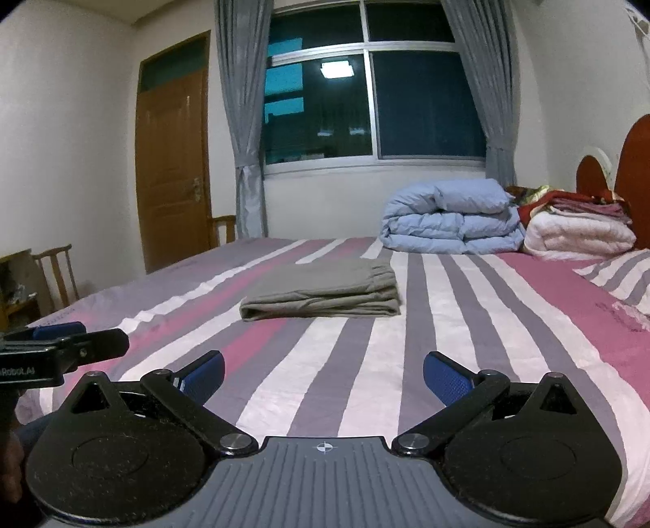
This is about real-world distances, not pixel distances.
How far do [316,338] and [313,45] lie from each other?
226.3 centimetres

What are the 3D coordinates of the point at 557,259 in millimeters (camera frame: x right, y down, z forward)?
(835, -81, 858)

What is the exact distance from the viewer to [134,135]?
2.06m

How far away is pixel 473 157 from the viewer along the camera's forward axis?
1.74 metres

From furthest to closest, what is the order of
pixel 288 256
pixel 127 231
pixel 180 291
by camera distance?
1. pixel 127 231
2. pixel 288 256
3. pixel 180 291

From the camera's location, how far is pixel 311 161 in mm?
1970

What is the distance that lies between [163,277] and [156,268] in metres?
1.73

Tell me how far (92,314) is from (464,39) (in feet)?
7.98

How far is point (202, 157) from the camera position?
2.00 m

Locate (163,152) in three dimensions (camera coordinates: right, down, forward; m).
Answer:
(-1.342, -1.057, 2.045)

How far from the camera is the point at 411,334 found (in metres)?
0.44

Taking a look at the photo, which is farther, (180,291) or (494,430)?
(180,291)

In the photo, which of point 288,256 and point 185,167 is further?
point 185,167

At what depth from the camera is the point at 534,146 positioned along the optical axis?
1552mm

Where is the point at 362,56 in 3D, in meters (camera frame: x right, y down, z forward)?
(0.250, -1.615, 1.708)

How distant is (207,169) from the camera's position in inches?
80.45

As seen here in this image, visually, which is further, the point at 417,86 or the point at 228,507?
the point at 417,86

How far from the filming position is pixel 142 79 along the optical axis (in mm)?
1933

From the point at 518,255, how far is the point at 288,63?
2.02 meters

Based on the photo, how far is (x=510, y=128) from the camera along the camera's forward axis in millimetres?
1506

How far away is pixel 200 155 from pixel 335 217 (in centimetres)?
115.5

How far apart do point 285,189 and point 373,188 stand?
23.97 inches

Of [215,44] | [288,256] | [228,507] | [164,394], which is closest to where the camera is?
[228,507]
